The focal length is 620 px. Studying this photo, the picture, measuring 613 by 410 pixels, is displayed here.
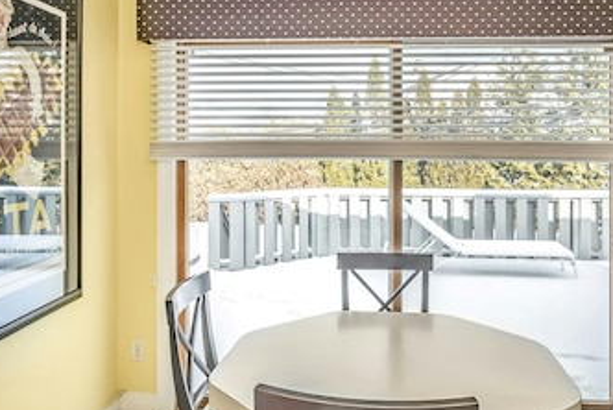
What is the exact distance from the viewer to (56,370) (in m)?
2.74

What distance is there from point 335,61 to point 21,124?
5.00 ft

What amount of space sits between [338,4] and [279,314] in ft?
5.55

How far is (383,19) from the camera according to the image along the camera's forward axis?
3.01 metres

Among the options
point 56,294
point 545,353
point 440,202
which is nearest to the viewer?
point 545,353

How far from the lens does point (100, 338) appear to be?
3.19 meters

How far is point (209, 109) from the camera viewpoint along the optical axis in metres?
3.21

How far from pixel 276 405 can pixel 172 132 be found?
215 cm

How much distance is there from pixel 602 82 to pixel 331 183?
4.80 feet

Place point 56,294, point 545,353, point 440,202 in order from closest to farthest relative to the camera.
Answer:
point 545,353 → point 56,294 → point 440,202

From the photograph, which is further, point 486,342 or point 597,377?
point 597,377

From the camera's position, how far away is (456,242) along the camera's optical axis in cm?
328

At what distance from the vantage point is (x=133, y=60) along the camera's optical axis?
324 cm

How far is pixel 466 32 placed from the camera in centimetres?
298

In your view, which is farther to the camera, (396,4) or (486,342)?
(396,4)

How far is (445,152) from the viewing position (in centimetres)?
308

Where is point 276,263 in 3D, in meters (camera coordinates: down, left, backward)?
(0.31, 0.16, -3.45)

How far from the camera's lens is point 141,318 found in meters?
3.40

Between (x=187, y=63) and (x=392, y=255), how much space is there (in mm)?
1451

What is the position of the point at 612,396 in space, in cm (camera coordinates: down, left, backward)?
(98, -159, -326)

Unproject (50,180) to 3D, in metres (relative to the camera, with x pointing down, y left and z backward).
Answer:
(-0.11, 1.05, -2.58)

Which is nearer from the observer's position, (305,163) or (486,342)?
(486,342)

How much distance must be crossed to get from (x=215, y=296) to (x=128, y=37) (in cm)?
148
